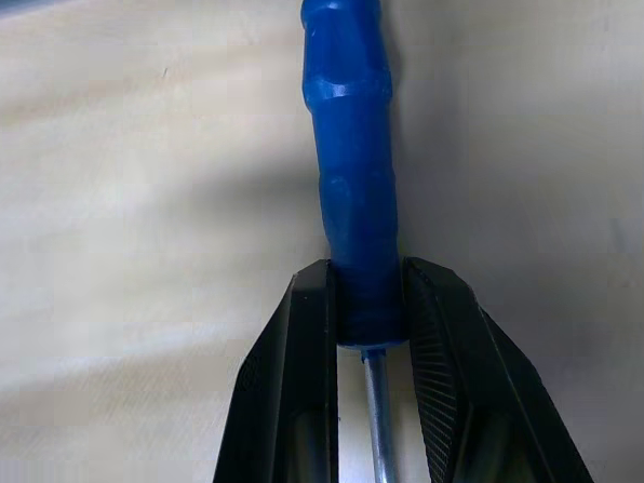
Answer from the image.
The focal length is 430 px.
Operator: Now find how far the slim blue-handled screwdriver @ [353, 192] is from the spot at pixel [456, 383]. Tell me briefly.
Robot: Close to 1.7 inches.
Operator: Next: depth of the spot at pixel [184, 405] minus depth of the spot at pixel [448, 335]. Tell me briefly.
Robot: Something like 1.6 inches.
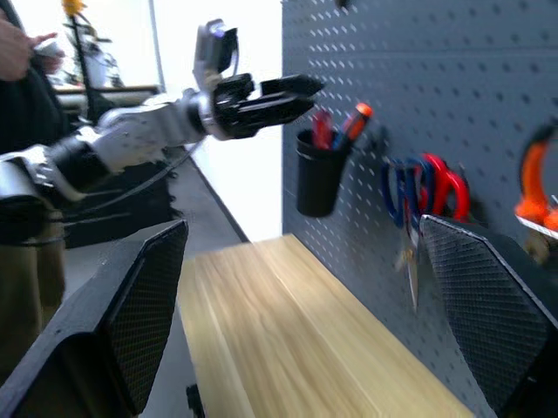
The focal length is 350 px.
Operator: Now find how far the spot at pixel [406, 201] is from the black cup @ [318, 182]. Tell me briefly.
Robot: Close to 5.3 inches.
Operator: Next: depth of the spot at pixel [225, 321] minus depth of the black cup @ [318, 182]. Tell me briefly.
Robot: Something like 2.9 inches.
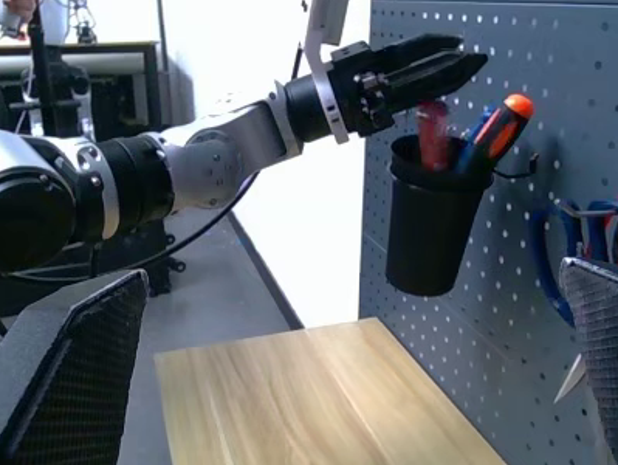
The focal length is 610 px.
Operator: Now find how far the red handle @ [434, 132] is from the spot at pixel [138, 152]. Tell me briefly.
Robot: Close to 8.1 inches.
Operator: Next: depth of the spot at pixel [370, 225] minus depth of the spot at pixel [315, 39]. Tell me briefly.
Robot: Something like 15.8 inches.
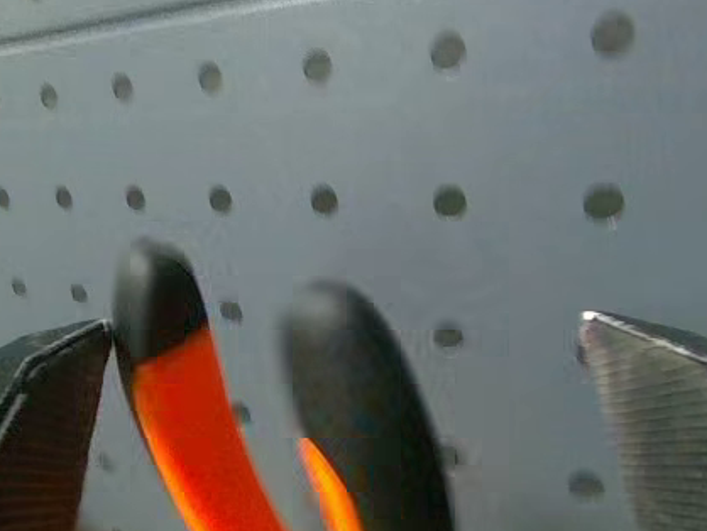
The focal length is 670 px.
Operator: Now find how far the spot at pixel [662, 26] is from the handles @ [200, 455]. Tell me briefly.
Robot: Close to 4.1 inches.
